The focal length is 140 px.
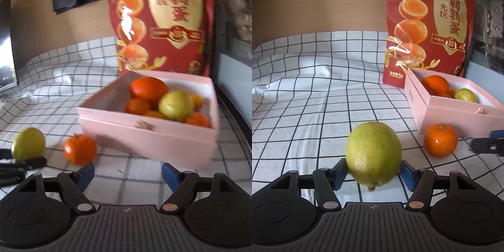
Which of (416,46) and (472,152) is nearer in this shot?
(472,152)

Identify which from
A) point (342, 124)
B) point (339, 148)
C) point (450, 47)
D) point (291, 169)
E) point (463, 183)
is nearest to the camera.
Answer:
point (463, 183)

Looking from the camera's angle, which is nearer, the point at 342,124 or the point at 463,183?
the point at 463,183

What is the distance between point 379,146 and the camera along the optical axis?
0.119 meters

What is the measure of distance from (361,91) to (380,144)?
272mm

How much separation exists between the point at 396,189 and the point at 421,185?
0.076 meters

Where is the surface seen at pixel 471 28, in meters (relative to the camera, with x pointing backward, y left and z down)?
(-0.299, -0.291, -0.300)

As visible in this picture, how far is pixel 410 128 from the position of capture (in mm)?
244

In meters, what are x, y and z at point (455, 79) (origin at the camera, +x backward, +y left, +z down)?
(-0.359, -0.221, -0.134)

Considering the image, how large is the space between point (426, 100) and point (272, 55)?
1.422 ft

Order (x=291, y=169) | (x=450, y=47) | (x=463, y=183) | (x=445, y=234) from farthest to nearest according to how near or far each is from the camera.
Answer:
1. (x=450, y=47)
2. (x=291, y=169)
3. (x=463, y=183)
4. (x=445, y=234)

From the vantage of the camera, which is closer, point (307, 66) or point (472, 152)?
point (472, 152)

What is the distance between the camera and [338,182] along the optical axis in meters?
0.101

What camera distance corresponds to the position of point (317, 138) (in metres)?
0.206

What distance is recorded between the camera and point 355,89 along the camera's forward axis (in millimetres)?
374

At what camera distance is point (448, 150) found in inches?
6.88

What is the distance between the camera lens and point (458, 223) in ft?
0.147

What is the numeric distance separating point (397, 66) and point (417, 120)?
208 millimetres

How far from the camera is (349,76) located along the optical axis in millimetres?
378

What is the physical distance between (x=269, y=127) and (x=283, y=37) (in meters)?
0.309

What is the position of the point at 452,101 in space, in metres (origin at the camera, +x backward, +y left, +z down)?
(-0.197, -0.113, -0.037)

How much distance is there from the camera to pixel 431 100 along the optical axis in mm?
198

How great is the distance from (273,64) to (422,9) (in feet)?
1.454
